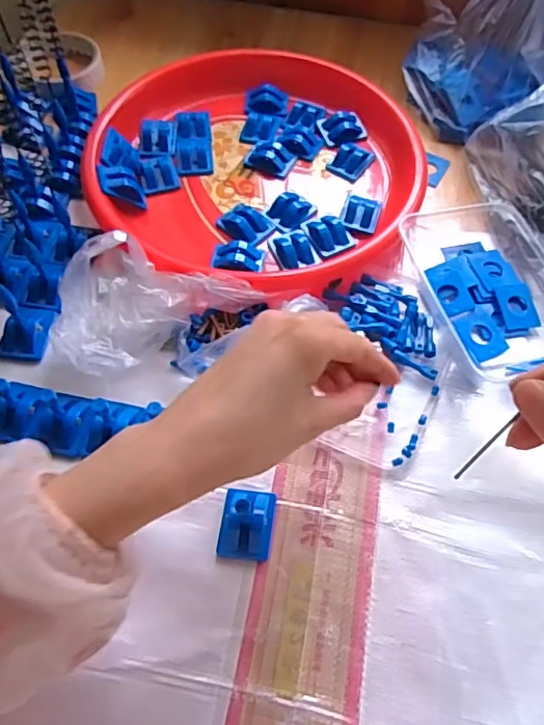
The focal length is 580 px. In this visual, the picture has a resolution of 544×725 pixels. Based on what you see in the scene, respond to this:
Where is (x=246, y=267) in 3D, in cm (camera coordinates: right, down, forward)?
(-2.0, -8.0, 48.9)

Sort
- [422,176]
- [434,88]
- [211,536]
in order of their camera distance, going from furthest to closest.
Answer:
[434,88]
[422,176]
[211,536]

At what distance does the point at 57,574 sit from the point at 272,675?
0.529ft

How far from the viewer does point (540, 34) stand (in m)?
0.530

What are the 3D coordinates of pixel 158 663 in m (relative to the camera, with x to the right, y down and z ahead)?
(-0.066, 0.177, 0.352)

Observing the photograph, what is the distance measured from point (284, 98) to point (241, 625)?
0.506 meters

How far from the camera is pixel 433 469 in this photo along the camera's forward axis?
1.340 ft

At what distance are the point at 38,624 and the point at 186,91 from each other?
515 millimetres

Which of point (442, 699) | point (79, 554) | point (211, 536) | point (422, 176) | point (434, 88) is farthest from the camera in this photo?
point (434, 88)

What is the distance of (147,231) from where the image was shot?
515 millimetres

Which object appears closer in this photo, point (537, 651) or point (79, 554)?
point (79, 554)

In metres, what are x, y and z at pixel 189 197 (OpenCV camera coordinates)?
(-0.074, -0.152, 0.544)

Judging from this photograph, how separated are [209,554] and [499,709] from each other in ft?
0.646

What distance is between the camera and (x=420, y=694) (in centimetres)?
33.8

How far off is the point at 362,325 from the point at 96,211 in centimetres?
24.5

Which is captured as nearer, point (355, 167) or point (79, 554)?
point (79, 554)

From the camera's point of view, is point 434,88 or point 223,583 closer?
point 223,583

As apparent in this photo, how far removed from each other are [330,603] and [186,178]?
0.391 meters

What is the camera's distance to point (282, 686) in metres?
0.342

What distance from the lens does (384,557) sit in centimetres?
37.8

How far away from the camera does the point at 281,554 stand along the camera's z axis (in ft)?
1.253

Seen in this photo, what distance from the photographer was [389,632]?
14.01 inches

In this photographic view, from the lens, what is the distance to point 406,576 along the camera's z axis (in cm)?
37.1
